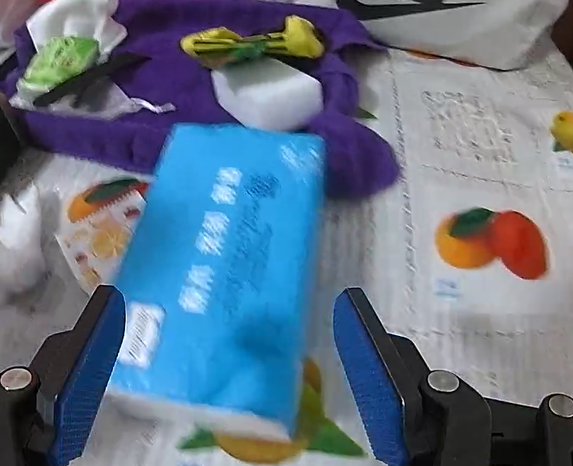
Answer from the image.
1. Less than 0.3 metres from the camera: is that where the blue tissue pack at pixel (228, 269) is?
Yep
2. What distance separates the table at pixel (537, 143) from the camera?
0.316 metres
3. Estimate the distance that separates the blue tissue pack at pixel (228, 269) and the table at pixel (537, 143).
0.287 metres
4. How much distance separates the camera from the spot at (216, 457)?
0.186 metres
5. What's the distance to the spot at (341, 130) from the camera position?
0.268 metres
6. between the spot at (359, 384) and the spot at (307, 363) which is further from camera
The spot at (307, 363)
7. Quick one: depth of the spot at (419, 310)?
0.234 metres
